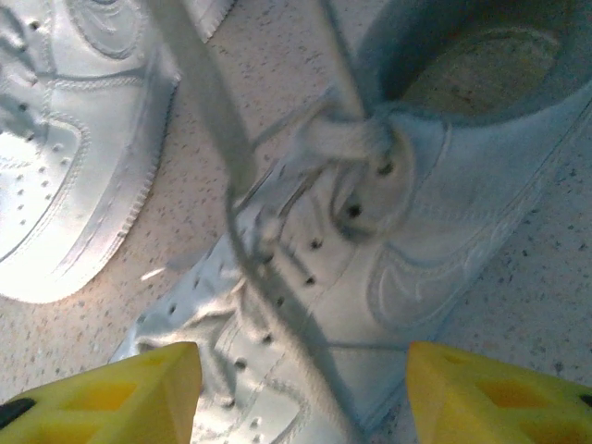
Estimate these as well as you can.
A bar sliding in from the left side of the image would reach which one last, the shoe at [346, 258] or the sneaker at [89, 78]?
Answer: The shoe.
In a horizontally flipped copy of this photo, is the shoe to the right or left of the sneaker?
Answer: Left.
Would the sneaker need a longer hook than the shoe to pull it in to the camera?
Answer: Yes.
If a torch held at the camera lights two identical objects, which ends up lit more weakly, the shoe or the sneaker?
Answer: The sneaker.
